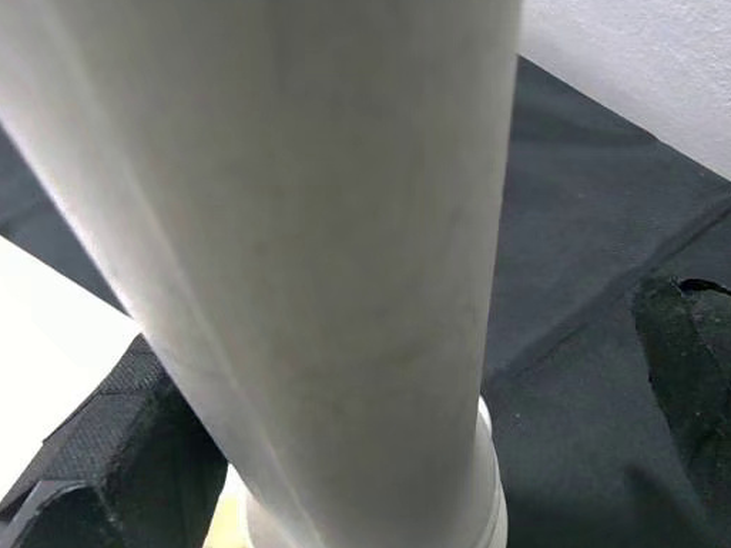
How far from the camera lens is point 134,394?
0.231ft

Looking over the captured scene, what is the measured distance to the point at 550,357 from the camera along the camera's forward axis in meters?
0.203

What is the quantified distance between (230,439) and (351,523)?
0.018m

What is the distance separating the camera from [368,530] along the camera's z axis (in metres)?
0.074

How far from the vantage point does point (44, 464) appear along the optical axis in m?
0.064

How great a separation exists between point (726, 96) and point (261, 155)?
306mm

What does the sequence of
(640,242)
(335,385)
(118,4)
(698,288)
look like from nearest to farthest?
(118,4) → (335,385) → (698,288) → (640,242)

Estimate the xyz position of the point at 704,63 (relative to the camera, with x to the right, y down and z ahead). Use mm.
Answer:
(171, -106, 274)

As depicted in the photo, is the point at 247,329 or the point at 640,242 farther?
the point at 640,242

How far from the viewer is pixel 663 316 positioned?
88 millimetres

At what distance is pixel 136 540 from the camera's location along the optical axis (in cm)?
6.7

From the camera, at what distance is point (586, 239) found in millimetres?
242

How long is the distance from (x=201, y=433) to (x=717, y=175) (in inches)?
11.13

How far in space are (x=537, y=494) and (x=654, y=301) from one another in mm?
100

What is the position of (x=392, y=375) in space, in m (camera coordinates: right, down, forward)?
(0.003, 0.011, 0.061)

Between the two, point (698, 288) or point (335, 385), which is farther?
point (698, 288)

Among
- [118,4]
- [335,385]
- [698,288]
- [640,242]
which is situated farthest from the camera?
[640,242]

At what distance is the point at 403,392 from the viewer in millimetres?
63

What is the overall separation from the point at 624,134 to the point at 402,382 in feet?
0.928

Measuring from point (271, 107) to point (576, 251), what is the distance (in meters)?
0.219

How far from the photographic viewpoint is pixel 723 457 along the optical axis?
0.073 m

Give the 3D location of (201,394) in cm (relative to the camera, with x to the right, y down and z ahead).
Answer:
(-1.8, 1.3, 6.4)

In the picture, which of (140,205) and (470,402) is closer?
(140,205)
